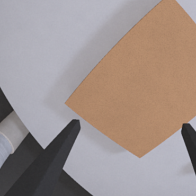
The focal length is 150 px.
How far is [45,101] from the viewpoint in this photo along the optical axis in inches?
12.60

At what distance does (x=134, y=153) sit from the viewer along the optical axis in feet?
0.964

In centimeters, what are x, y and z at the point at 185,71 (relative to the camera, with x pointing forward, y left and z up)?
(20.6, -13.1, 4.1)

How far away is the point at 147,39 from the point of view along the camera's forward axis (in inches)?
7.81

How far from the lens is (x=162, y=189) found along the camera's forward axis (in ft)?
1.306

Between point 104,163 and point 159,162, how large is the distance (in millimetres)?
139

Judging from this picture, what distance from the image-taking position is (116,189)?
0.421 m

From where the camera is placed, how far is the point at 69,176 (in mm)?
676

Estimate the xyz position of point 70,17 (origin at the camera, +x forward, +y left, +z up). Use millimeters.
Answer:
(239, 53, 135)

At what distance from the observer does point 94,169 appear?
391mm

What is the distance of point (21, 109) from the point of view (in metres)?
0.347

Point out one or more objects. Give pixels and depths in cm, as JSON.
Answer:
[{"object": "box", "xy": [152, 80], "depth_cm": 22.3}]
